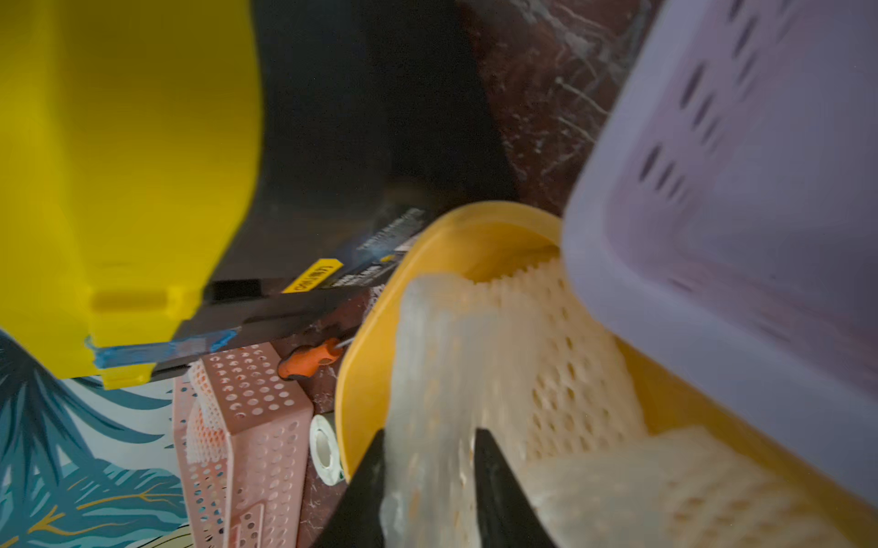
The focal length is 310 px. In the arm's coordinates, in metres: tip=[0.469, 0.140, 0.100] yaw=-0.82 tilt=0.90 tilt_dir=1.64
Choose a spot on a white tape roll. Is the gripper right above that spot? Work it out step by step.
White tape roll: at (324, 444)
Going straight down, the gripper lands at: (433, 445)
Offset right in the picture ≈ -0.191 m
Offset up in the picture ≈ -0.083 m
Picture right, in the arm's axes = (cos(yaw), sin(yaw)) = (cos(-0.82), sin(-0.82)) = (0.682, -0.731)
Picture up, in the arm's axes = (-sin(yaw), cos(yaw)) = (0.731, 0.682)
Move = offset right × picture right + offset up × picture up = -0.191 × (0.682, -0.731) + (-0.083) × (0.731, 0.682) = (-0.191, 0.083) m
New position = tip + move = (0.469, 0.140) + (-0.191, 0.083) = (0.278, 0.223) m
Length of the move = √((-0.191)² + 0.083²) = 0.208 m
Lined up (within 0.02 m)? 0.208 ≥ 0.02, so no
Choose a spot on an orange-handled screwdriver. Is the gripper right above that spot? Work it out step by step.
Orange-handled screwdriver: at (303, 362)
Going straight down, the gripper lands at: (433, 445)
Offset right in the picture ≈ -0.229 m
Offset up in the picture ≈ -0.023 m, ignoring height (the point only appears above the landing spot because of the viewpoint)
Picture right, in the arm's axes = (cos(yaw), sin(yaw)) = (cos(-0.82), sin(-0.82)) = (0.682, -0.731)
Picture up, in the arm's axes = (-sin(yaw), cos(yaw)) = (0.731, 0.682)
Move = offset right × picture right + offset up × picture up = -0.229 × (0.682, -0.731) + (-0.023) × (0.731, 0.682) = (-0.173, 0.152) m
New position = tip + move = (0.469, 0.140) + (-0.173, 0.152) = (0.296, 0.292) m
Length of the move = √((-0.173)² + 0.152²) = 0.230 m
Lined up (within 0.02 m)? 0.230 ≥ 0.02, so no
